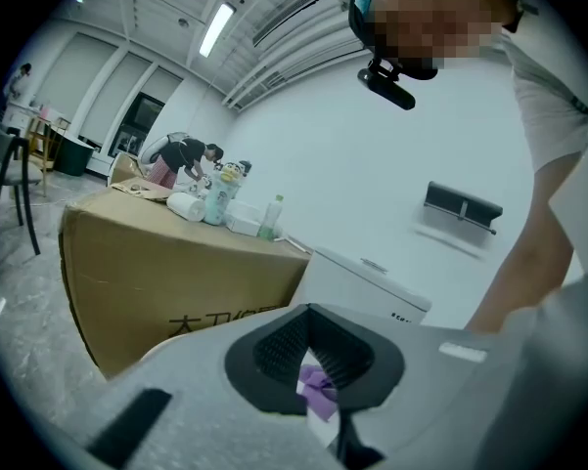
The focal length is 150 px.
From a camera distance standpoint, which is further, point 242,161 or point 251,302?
point 242,161

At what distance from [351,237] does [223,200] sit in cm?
55.0

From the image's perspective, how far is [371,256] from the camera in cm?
57.5

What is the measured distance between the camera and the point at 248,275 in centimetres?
37.0

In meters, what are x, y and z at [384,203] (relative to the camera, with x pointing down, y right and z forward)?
(-0.139, 0.401, 0.574)

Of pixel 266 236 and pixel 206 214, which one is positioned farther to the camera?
pixel 266 236

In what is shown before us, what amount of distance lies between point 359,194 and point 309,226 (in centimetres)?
31.8

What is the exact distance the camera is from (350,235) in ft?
2.15

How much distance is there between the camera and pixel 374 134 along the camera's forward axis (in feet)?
2.16

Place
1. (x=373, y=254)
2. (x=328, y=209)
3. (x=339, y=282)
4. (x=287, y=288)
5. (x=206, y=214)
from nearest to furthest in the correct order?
1. (x=339, y=282)
2. (x=206, y=214)
3. (x=287, y=288)
4. (x=373, y=254)
5. (x=328, y=209)

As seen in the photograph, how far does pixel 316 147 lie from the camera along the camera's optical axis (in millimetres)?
930

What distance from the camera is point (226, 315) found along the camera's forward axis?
371 mm

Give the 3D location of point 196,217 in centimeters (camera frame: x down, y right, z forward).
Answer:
(-5.1, -29.3, 39.9)

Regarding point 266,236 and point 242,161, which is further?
point 242,161

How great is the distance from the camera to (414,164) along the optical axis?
501mm

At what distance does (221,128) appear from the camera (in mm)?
2763

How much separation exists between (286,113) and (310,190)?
1.20m

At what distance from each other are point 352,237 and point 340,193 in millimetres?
248

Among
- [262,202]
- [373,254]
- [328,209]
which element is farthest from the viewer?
[262,202]

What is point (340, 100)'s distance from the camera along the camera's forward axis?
2.875 feet

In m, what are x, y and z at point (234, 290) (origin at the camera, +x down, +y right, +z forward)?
(0.145, -0.156, 0.360)

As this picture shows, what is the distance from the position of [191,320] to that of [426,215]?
842 millimetres

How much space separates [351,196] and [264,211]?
690 mm
